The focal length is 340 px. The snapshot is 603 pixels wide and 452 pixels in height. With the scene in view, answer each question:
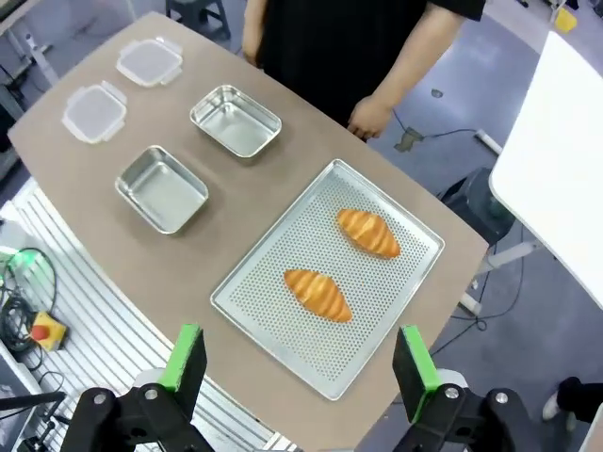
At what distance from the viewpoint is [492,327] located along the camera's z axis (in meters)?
1.541

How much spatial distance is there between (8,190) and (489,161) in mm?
2861

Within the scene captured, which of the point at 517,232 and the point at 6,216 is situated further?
the point at 517,232

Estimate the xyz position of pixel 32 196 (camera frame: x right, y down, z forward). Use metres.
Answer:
(-0.806, -0.110, 0.791)

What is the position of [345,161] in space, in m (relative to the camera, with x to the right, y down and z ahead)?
(0.096, -0.159, 0.744)

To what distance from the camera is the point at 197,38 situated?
82.4 cm

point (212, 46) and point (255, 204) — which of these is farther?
point (212, 46)

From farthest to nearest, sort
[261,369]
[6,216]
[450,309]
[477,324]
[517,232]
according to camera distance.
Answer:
[517,232] > [477,324] > [6,216] > [450,309] > [261,369]

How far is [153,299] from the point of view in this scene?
2.029ft

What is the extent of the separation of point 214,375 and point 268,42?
81.4cm

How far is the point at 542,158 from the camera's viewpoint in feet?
2.693

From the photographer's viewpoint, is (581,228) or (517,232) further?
(517,232)

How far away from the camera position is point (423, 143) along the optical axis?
71.95 inches

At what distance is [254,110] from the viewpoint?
73.0 cm

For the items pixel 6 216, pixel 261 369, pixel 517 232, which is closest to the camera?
pixel 261 369

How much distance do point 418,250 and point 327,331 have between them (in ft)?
0.849

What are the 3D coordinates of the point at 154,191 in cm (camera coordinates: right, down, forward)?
(-31.4, -8.8, 68.1)

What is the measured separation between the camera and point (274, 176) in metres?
0.717

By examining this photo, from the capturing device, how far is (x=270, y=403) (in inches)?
22.91

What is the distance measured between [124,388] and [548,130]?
4.659 feet

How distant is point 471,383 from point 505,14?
3.233 meters

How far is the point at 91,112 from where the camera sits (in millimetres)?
731

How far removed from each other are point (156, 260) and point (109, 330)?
0.264 metres
